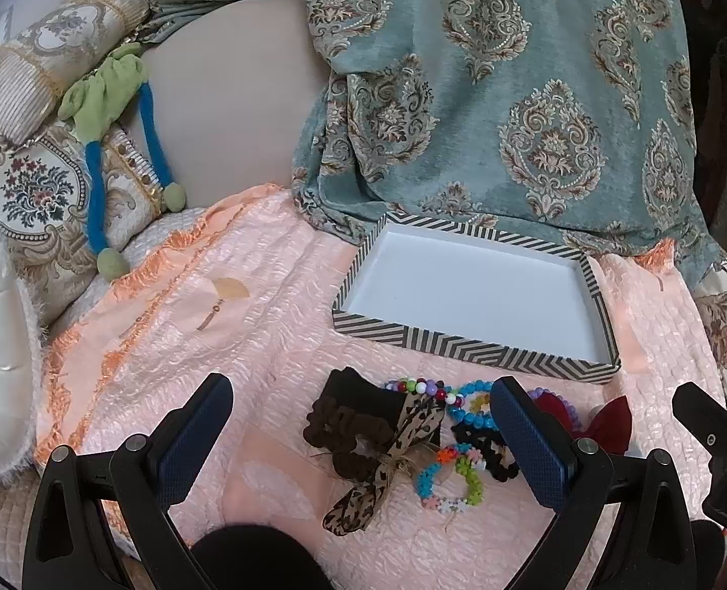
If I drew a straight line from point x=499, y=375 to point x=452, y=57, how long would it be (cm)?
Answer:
Approx. 46.9cm.
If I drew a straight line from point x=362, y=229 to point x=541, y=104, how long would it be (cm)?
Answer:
Approx. 40.3cm.
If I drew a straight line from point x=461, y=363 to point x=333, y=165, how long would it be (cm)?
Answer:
Approx. 38.0cm.
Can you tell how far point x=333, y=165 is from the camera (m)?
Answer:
Approx. 0.498m.
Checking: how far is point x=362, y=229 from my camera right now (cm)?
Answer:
Approx. 49.9cm.
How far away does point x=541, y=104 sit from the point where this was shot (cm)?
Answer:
Approx. 41.1cm.
